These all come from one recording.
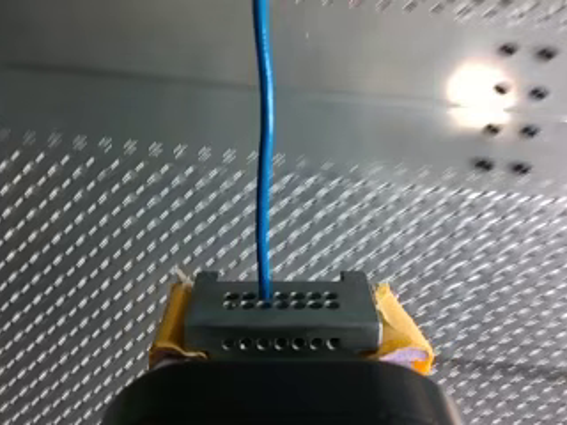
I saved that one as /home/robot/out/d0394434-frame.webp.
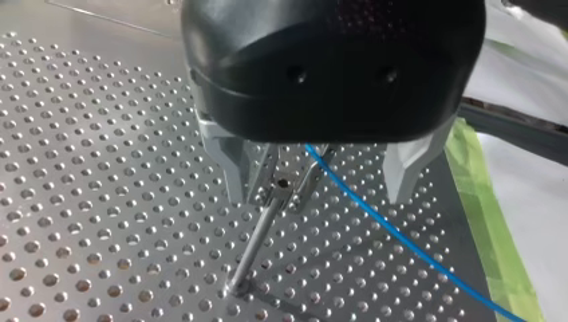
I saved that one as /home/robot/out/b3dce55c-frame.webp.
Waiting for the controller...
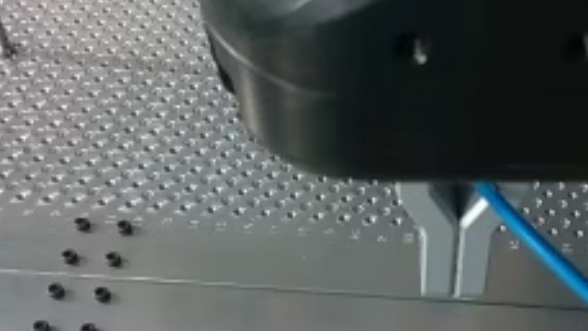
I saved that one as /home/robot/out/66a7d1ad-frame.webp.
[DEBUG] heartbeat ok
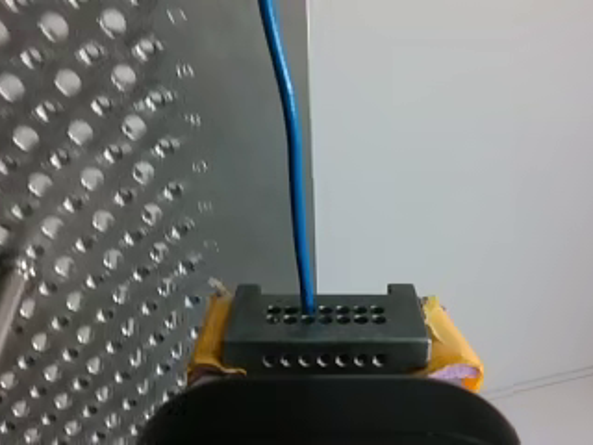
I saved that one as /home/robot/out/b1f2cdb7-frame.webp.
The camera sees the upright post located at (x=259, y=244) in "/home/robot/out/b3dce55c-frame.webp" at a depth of 0.25m.
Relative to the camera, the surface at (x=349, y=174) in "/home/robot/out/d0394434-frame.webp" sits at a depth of 0.44m.
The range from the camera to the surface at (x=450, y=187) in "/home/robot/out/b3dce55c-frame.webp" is 0.44m.
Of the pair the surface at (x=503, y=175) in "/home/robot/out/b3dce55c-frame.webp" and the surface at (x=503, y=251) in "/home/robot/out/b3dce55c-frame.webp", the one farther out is the surface at (x=503, y=175) in "/home/robot/out/b3dce55c-frame.webp".
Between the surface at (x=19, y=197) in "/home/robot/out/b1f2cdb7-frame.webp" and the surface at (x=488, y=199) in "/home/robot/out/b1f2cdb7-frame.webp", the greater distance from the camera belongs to the surface at (x=488, y=199) in "/home/robot/out/b1f2cdb7-frame.webp".
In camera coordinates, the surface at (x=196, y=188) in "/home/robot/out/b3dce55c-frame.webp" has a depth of 0.34m.
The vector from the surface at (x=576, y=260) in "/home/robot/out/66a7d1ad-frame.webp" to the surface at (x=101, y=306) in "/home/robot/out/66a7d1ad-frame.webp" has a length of 0.34m.
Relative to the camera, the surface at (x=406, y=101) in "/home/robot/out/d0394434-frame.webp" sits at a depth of 0.42m.
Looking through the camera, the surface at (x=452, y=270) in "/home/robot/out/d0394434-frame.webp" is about 0.47m away.
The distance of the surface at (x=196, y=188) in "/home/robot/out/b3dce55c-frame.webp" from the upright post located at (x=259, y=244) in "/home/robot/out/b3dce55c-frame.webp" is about 0.11m.
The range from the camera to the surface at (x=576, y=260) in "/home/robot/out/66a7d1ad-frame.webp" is 0.56m.
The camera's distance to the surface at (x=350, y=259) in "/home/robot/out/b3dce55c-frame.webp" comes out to 0.34m.
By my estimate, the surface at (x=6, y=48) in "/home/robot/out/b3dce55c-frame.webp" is 0.38m from the camera.
